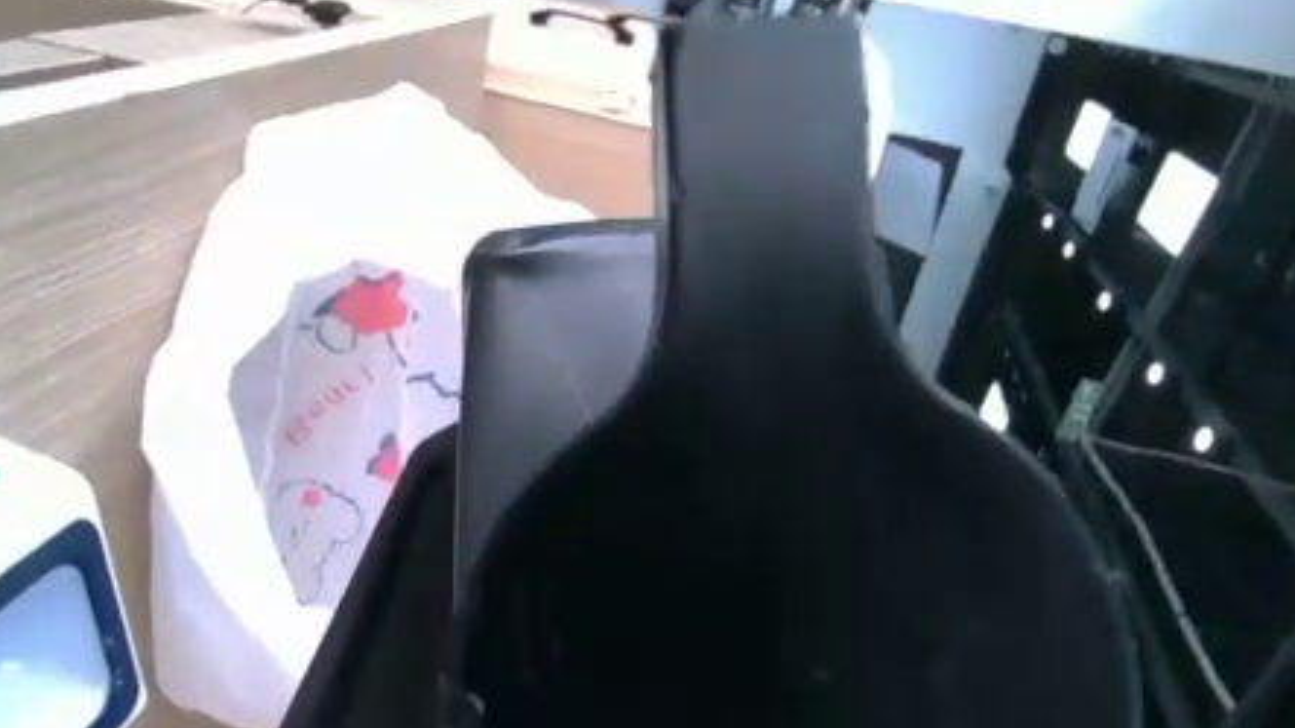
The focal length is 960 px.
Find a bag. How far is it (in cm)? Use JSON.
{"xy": [302, 381], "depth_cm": 57.4}
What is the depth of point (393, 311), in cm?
57.2
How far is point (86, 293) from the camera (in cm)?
38.3
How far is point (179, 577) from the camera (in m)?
0.46
